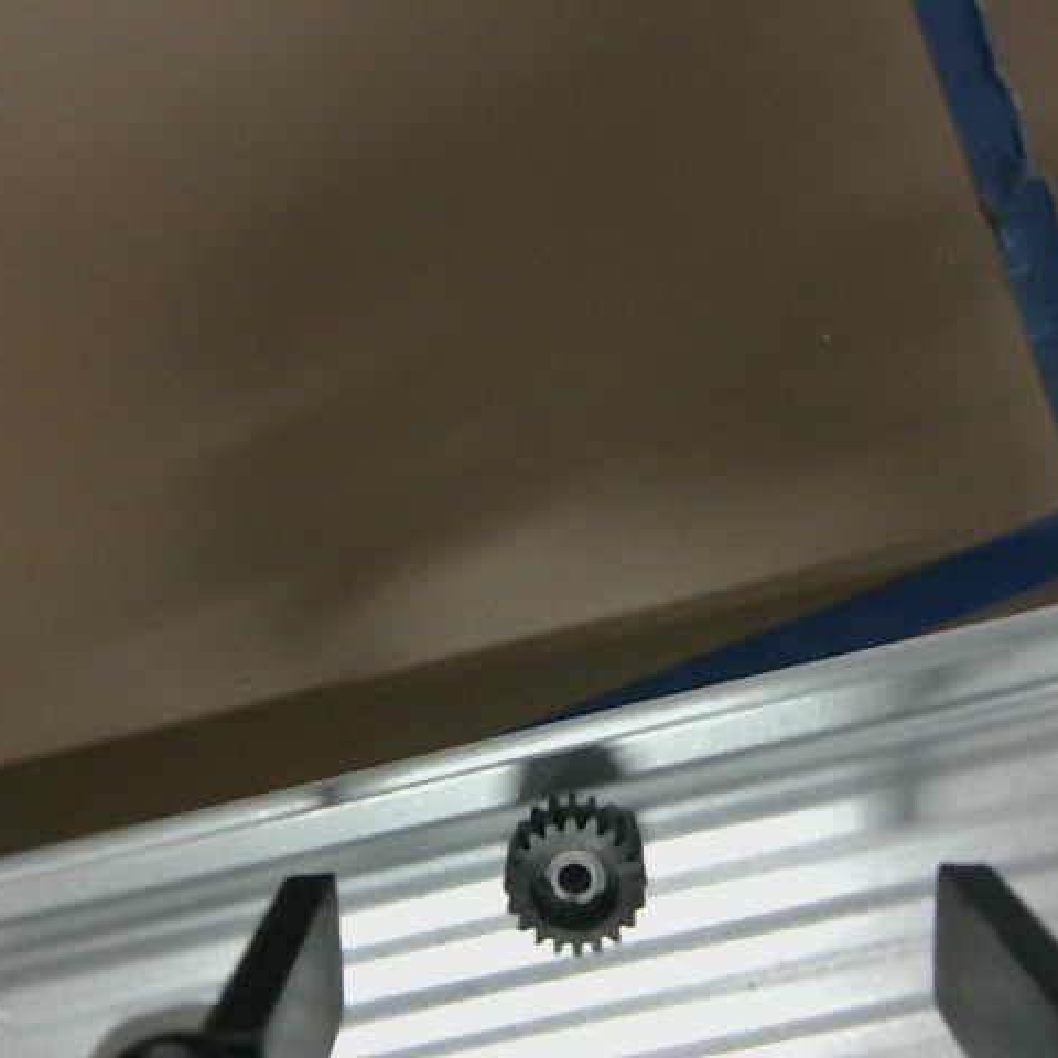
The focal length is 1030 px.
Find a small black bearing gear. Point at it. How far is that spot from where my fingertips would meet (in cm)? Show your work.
Where the fingertips would meet: at (630, 898), depth ≈ 16.0 cm
Small black bearing gear: at (574, 880), depth ≈ 15.3 cm
Forward = object depth - fingertip depth = 15.3 - 16.0 = -0.7 cm
Right of the fingertips ≈ -0.9 cm
Down from the fingertips ≈ -0.5 cm
Total distance = √(forward² + right² + down²) = √((-0.7)² + (-0.9)² + (-0.5)²) = 1.2 cm
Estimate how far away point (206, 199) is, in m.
0.152
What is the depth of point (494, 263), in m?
0.152
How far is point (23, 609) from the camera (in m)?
0.162
